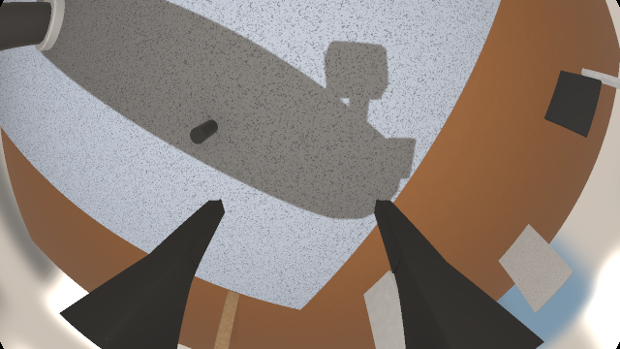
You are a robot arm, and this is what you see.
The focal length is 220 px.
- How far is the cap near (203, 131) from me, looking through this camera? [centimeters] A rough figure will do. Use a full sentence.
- The z-distance from the camera to the cap near (203, 131) is 17 centimeters.
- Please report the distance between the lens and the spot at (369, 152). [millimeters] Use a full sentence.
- The distance from the camera to the spot at (369, 152) is 211 millimeters.
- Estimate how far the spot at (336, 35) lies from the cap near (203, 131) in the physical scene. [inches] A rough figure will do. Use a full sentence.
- The segment joining the cap near (203, 131) and the spot at (336, 35) has a length of 5 inches.
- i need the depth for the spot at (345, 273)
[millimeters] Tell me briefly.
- The depth of the spot at (345, 273) is 1637 millimeters.
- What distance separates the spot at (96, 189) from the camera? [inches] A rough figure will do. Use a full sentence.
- From the viewpoint of this photo, the spot at (96, 189) is 9 inches away.
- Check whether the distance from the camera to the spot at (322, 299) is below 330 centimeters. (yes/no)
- Yes
